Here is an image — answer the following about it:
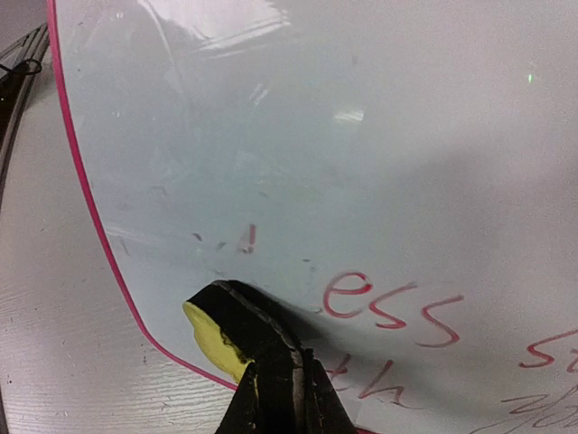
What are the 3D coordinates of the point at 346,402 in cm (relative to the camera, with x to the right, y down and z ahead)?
(2.9, 8.4, 12.3)

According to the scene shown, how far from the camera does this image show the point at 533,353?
0.073m

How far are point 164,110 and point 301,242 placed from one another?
0.184ft

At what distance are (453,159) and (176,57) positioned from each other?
75 mm

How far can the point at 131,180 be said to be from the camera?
10.5cm

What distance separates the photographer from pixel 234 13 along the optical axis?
2.47 inches

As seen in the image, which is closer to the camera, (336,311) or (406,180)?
(406,180)

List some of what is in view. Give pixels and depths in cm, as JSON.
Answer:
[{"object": "eraser", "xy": [220, 331], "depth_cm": 9.3}, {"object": "board", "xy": [361, 136], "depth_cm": 6.8}]

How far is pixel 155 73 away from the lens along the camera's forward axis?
0.260 feet

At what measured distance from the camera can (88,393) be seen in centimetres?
17.7

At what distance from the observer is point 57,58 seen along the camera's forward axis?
0.091 meters

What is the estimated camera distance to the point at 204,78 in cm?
7.5

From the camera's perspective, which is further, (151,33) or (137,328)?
(137,328)

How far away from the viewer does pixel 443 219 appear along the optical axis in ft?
0.226

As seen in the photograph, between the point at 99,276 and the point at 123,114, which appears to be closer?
the point at 123,114

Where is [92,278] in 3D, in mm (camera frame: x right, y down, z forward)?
(-150, 48, 212)

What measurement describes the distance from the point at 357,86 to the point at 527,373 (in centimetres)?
11.2

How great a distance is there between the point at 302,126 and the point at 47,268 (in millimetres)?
269
